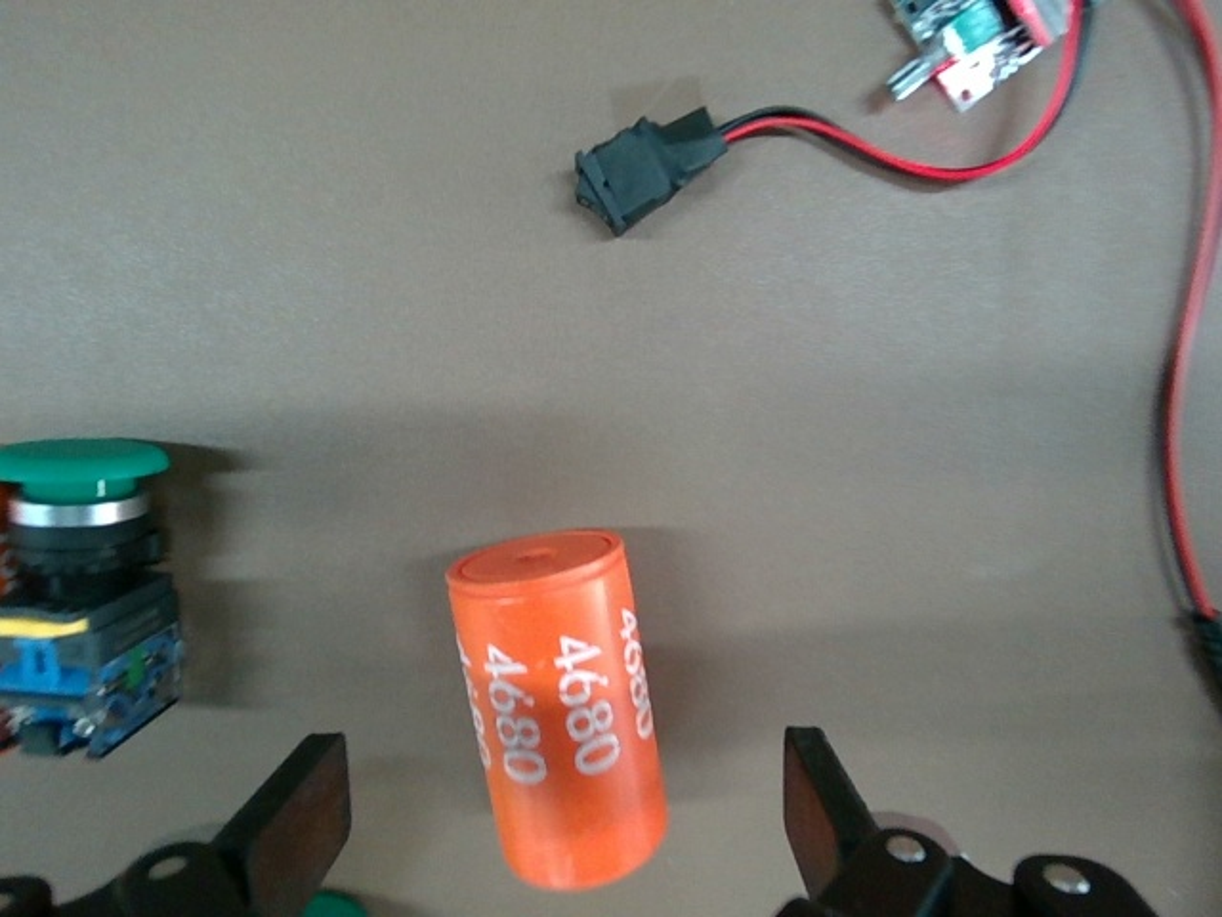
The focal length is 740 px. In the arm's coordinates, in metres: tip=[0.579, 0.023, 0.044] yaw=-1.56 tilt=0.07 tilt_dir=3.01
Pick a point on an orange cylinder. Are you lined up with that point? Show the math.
Orange cylinder: at (560, 709)
Where the gripper would land: (574, 721)
Gap right in the picture ≈ -0.003 m
Gap up in the picture ≈ 0.003 m
Picture right, in the arm's axes = (cos(yaw), sin(yaw)) = (cos(-1.56), sin(-1.56)) = (0.011, -1.000)
Picture up, in the arm's axes = (-sin(yaw), cos(yaw)) = (1.000, 0.011)
Move = gap right × picture right + gap up × picture up = -0.003 × (0.011, -1.000) + 0.003 × (1.000, 0.011) = (0.003, 0.003) m
Target = tip + move = (0.579, 0.023) + (0.003, 0.003) = (0.582, 0.026) m
Distance to move = √(0.003² + 0.003²) = 0.004 m
Lined up (within 0.02 m)? 0.004 < 0.02, so yes
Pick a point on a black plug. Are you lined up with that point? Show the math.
Black plug: at (644, 165)
Where the gripper would land: (574, 721)
Gap right in the picture ≈ 0.019 m
Gap up in the picture ≈ 0.133 m
Picture right, in the arm's axes = (cos(yaw), sin(yaw)) = (cos(-1.56), sin(-1.56)) = (0.011, -1.000)
Picture up, in the arm's axes = (-sin(yaw), cos(yaw)) = (1.000, 0.011)
Move = gap right × picture right + gap up × picture up = 0.019 × (0.011, -1.000) + 0.133 × (1.000, 0.011) = (0.133, -0.018) m
Target = tip + move = (0.579, 0.023) + (0.133, -0.018) = (0.712, 0.005) m
Distance to move = √(0.133² + (-0.018)²) = 0.134 m
Lined up (within 0.02 m)? 0.134 ≥ 0.02, so no
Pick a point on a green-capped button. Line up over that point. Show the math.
Green-capped button: at (79, 574)
Where the gripper would land: (574, 721)
Gap right in the picture ≈ -0.127 m
Gap up in the picture ≈ 0.033 m
Picture right, in the arm's axes = (cos(yaw), sin(yaw)) = (cos(-1.56), sin(-1.56)) = (0.011, -1.000)
Picture up, in the arm's axes = (-sin(yaw), cos(yaw)) = (1.000, 0.011)
Move = gap right × picture right + gap up × picture up = -0.127 × (0.011, -1.000) + 0.033 × (1.000, 0.011) = (0.032, 0.127) m
Target = tip + move = (0.579, 0.023) + (0.032, 0.127) = (0.611, 0.150) m
Distance to move = √(0.032² + 0.127²) = 0.131 m
Lined up before moving (within 0.02 m)? 0.131 ≥ 0.02, so no
